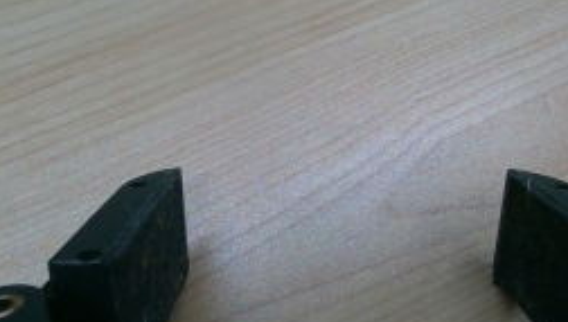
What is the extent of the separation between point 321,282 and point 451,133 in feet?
0.172

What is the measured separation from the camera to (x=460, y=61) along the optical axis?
0.138 meters

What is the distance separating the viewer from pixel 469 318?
0.102m

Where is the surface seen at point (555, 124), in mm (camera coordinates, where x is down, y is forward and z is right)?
(-9, 127, 71)

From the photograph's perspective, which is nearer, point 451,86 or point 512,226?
point 512,226

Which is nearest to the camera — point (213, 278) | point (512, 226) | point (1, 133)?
point (512, 226)

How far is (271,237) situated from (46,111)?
7.0cm

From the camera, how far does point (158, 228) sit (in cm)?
8.2

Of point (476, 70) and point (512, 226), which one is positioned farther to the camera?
point (476, 70)

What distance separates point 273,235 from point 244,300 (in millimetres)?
16

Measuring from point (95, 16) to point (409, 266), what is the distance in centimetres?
11.5

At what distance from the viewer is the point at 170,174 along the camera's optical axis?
91 millimetres

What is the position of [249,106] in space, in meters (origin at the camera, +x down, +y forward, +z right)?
(-0.014, 0.131, -0.009)

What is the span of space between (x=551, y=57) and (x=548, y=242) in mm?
83

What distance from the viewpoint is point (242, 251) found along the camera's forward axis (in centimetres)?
11.1

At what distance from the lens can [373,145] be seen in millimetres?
124

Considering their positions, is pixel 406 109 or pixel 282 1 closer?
pixel 406 109

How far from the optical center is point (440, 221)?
0.372 feet

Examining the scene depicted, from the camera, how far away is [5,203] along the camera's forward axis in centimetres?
11.7

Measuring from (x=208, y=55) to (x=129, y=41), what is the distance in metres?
0.024

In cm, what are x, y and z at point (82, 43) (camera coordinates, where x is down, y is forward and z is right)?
(-3.4, 14.3, -5.8)

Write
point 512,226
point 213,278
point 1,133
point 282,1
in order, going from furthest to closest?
point 282,1 > point 1,133 > point 213,278 > point 512,226

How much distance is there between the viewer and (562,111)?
12.9 centimetres
